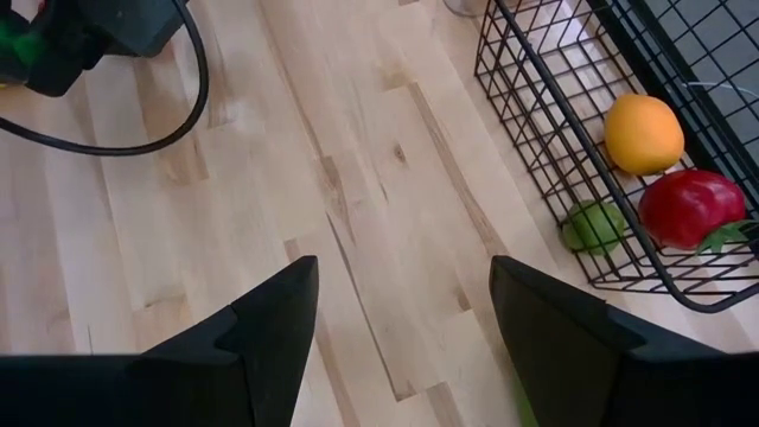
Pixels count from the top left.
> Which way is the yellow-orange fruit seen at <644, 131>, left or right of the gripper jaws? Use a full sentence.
Relative to the end effector, the yellow-orange fruit seen at <644, 131> falls on the right.
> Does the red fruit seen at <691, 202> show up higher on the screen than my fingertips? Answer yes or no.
Yes.
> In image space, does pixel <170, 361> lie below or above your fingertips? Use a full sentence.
Pixel <170, 361> appears below the fingertips in the photo.
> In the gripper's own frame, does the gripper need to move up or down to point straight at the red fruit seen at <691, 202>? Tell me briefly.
Go down.
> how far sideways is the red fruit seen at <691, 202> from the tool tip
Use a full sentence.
The left-right offset of the red fruit seen at <691, 202> with respect to the end effector is 24.1 centimeters to the right.
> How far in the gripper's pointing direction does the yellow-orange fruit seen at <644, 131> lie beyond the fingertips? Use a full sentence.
The forward distance from the fingertips along the tool axis to the yellow-orange fruit seen at <644, 131> is 23.8 centimeters.
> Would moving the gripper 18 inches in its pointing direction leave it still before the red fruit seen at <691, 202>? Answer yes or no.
No.
